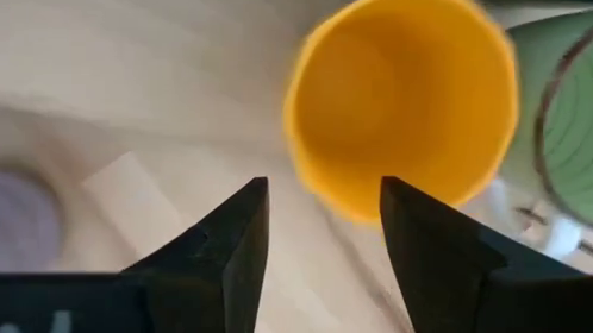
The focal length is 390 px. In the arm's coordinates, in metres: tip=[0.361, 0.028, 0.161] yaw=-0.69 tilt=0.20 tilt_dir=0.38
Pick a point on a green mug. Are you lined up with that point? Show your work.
Green mug: at (590, 159)
Spot straight below the gripper: (287, 115)
Offset right in the picture: about 0.124 m
Offset up in the picture: about -0.007 m
Picture right, in the arm's axes = (cos(yaw), sin(yaw)) = (cos(-0.69), sin(-0.69)) = (0.771, -0.637)
Picture up, in the arm's axes = (-sin(yaw), cos(yaw)) = (0.637, 0.771)
Move = offset right * picture right + offset up * picture up = 0.124 * (0.771, -0.637) + (-0.007) * (0.637, 0.771) = (0.091, -0.084) m
Goal = tip + move = (0.361, 0.028) + (0.091, -0.084) = (0.452, -0.056) m
Length of the move = sqrt(0.091^2 + (-0.084)^2) = 0.124 m
Lined up (within 0.02 m)? 0.124 >= 0.02, so no
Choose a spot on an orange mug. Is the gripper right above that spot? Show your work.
Orange mug: at (403, 98)
Spot straight below the gripper: (287, 115)
Offset right in the picture: about 0.064 m
Offset up in the picture: about 0.013 m
Picture right, in the arm's axes = (cos(yaw), sin(yaw)) = (cos(-0.69), sin(-0.69)) = (0.771, -0.637)
Picture up, in the arm's axes = (-sin(yaw), cos(yaw)) = (0.637, 0.771)
Move = offset right * picture right + offset up * picture up = 0.064 * (0.771, -0.637) + 0.013 * (0.637, 0.771) = (0.058, -0.031) m
Goal = tip + move = (0.361, 0.028) + (0.058, -0.031) = (0.419, -0.003) m
Length of the move = sqrt(0.058^2 + (-0.031)^2) = 0.066 m
Lined up (within 0.02 m)? 0.066 >= 0.02, so no
